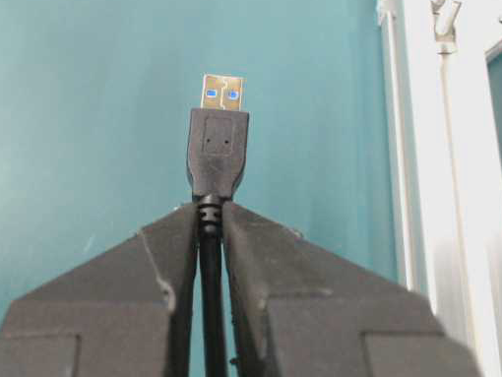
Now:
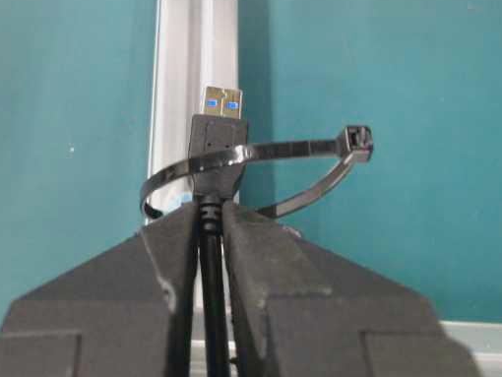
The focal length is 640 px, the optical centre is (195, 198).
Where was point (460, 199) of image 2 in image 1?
out of view
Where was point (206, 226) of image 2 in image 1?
moved
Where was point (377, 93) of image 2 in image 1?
out of view
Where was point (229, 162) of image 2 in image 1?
moved
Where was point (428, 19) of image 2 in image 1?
out of view
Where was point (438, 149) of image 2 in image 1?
out of view
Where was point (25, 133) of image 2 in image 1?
out of view
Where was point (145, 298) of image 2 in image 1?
on the gripper
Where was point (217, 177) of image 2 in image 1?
moved
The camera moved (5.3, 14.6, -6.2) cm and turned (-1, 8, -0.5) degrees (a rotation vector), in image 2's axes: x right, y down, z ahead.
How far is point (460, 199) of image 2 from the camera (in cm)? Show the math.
Match in image 1: out of view, so can't triangulate
Depth ≈ 25.8 cm
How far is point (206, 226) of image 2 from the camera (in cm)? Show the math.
Match in image 1: it moved, so can't triangulate
Depth ≈ 15.7 cm
